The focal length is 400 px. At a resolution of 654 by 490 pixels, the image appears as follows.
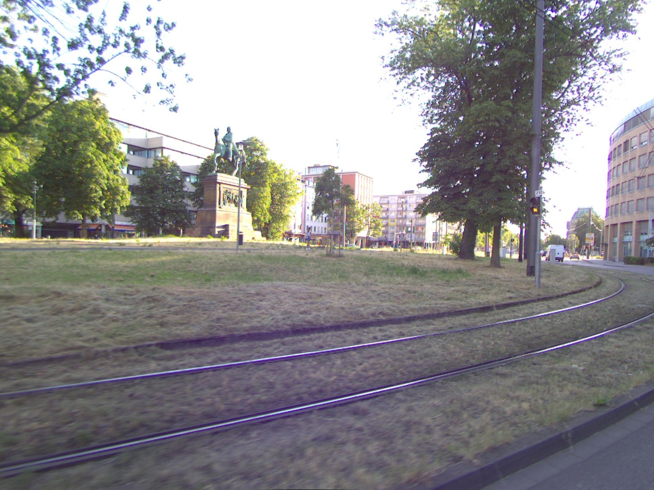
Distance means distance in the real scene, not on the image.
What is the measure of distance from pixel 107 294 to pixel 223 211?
3133 centimetres

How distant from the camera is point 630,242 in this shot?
70.8 metres

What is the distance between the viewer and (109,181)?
42552 mm

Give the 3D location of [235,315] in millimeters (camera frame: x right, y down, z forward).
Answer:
(-1484, 1090, 6422)

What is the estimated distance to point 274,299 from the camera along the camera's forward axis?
7.70m

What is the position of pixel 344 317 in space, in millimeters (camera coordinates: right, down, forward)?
(300, 1211, 7054)

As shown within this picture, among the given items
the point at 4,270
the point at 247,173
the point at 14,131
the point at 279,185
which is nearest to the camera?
the point at 4,270

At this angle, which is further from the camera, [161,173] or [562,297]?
[161,173]

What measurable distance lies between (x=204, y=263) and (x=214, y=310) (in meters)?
6.52

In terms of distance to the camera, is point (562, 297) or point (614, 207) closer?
point (562, 297)

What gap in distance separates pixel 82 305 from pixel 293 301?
3557 mm

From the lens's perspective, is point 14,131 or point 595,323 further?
point 14,131

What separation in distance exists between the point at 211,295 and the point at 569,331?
21.0ft

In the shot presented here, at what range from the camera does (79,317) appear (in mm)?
5764

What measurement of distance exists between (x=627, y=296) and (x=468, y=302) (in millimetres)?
6952

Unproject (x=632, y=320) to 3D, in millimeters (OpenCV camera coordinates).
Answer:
(6212, 1478, 8471)

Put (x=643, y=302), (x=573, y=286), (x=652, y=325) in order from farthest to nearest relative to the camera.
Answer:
(x=573, y=286) → (x=643, y=302) → (x=652, y=325)

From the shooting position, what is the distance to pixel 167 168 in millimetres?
61141

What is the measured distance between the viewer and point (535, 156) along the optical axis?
57.7 feet

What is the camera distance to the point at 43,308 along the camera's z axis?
6025mm

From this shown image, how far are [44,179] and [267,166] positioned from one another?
28.0 m

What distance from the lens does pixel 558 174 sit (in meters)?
26.9

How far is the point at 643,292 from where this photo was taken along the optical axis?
47.0 feet
